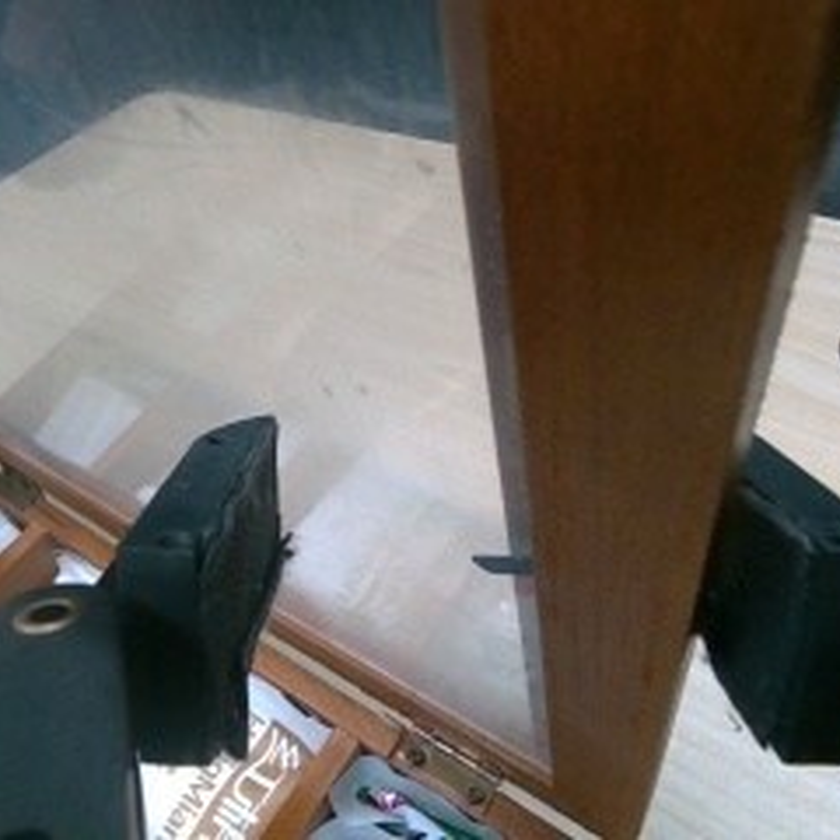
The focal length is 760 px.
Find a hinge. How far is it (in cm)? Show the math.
Location: (467, 778)
Edge pixels: (399, 742), (490, 793)
Size in the image = √((490 − 399)² + (793 − 742)²) = 104 px
Actual size ≈ 2.4 cm
Depth = focal length × actual size ÷ size in the image = 760 × 2.4 ÷ 104 = 17.5 cm
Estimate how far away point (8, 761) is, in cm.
4.8
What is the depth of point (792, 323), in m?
0.32
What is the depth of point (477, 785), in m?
0.17
